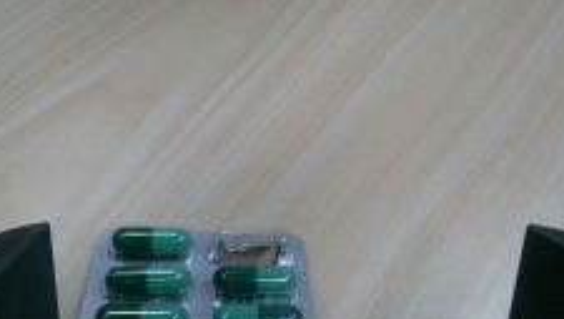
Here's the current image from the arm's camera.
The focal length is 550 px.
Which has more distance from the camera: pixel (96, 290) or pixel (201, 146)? Pixel (201, 146).
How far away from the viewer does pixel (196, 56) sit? Approx. 7.6 in.
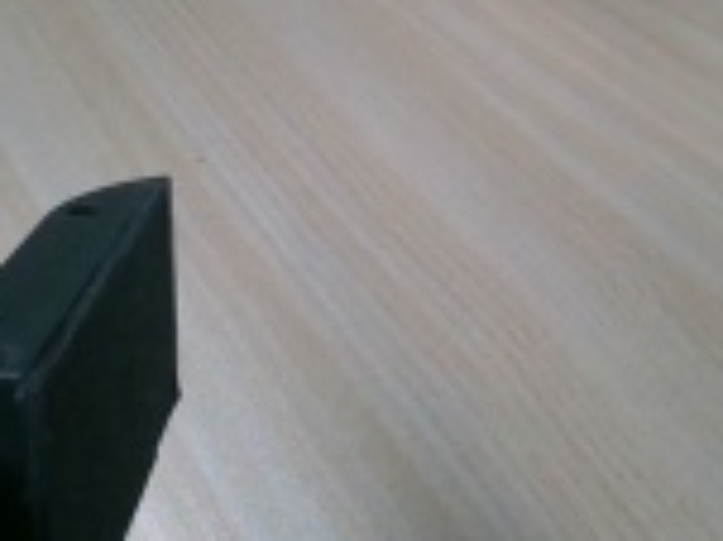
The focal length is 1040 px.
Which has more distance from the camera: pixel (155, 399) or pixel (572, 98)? Pixel (572, 98).
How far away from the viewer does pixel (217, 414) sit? Approx. 6.9 in.
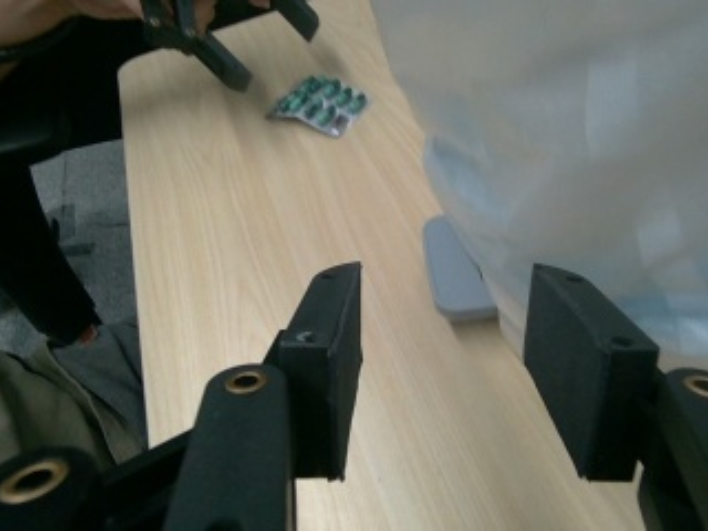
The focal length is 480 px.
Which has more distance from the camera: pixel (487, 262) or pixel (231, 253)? Pixel (231, 253).
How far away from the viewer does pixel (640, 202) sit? Approx. 4.5 in.
